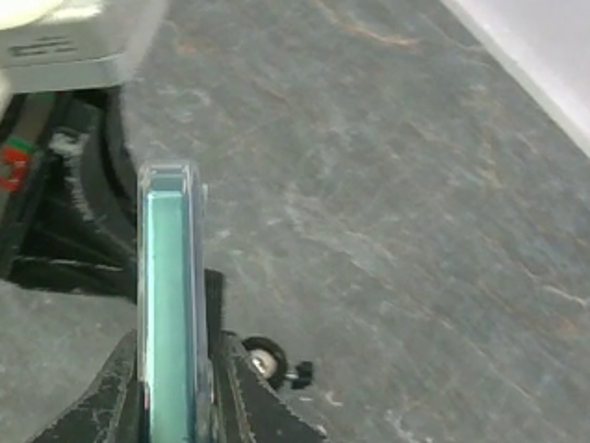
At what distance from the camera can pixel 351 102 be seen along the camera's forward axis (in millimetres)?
649

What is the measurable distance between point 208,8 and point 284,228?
241mm

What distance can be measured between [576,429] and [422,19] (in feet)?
1.309

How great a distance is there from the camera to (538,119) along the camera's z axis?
68.7cm

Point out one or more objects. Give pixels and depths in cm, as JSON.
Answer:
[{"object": "phone", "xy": [169, 271], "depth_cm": 11.8}]

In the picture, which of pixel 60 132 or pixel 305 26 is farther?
pixel 305 26

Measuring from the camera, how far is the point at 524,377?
0.544m

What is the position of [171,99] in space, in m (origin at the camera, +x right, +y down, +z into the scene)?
(-0.104, -0.103, 0.608)

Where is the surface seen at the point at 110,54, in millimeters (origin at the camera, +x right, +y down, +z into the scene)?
(-48, -43, 186)

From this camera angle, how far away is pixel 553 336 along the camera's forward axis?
0.568 meters

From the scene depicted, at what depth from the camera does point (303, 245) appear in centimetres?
56.0

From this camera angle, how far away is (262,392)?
112 mm

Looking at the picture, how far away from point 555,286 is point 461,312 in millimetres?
86

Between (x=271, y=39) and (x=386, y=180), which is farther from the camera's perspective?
(x=271, y=39)

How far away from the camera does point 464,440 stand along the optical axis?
19.95 inches

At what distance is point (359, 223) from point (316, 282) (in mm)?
66

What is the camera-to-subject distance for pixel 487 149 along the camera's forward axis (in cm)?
65.4

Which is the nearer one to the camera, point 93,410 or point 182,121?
point 93,410
